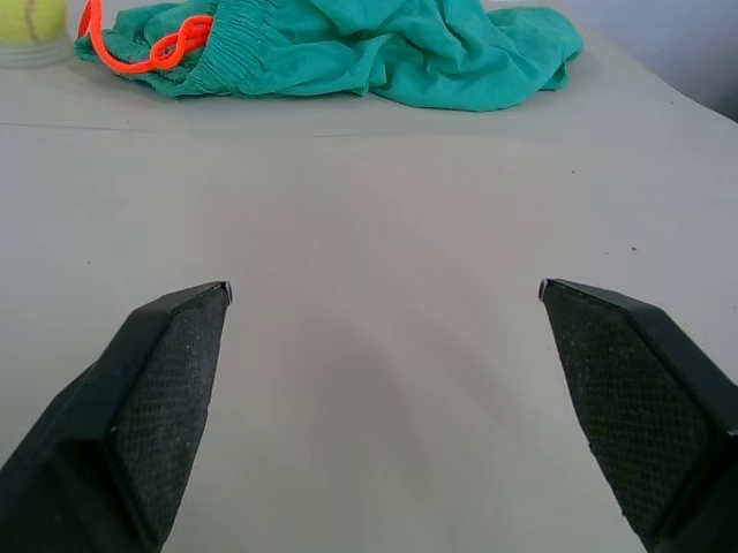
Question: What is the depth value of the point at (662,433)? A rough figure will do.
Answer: about 64 millimetres

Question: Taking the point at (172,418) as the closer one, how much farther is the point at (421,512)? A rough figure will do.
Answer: about 47 millimetres

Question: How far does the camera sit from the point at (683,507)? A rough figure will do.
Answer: about 61 millimetres

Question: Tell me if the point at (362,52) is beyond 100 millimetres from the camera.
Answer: yes

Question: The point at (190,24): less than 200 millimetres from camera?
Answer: no

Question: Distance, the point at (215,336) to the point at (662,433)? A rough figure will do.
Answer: about 80 millimetres

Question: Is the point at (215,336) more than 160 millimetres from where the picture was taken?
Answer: no

